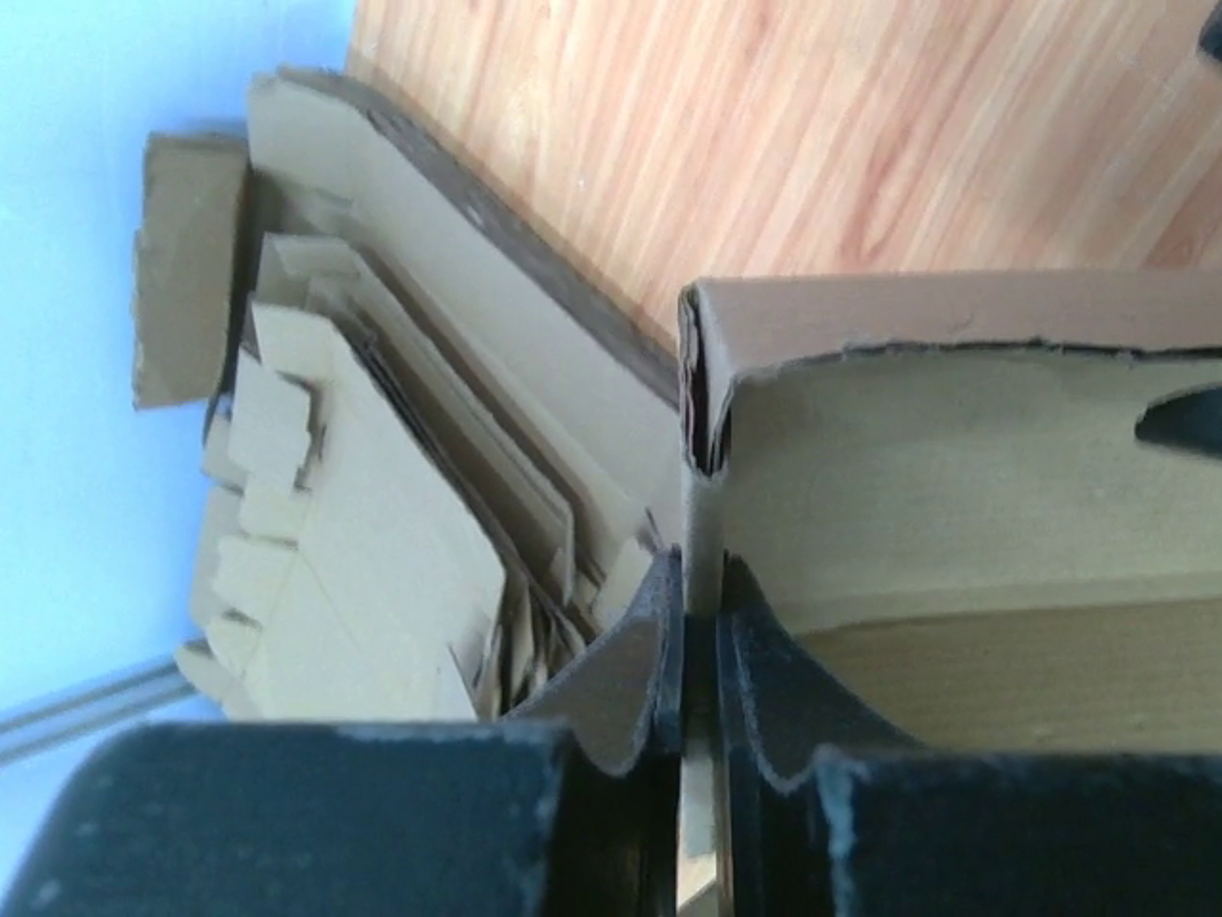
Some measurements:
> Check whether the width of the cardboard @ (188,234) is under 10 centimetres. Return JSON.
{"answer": true}
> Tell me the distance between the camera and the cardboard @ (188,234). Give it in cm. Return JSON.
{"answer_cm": 45.2}
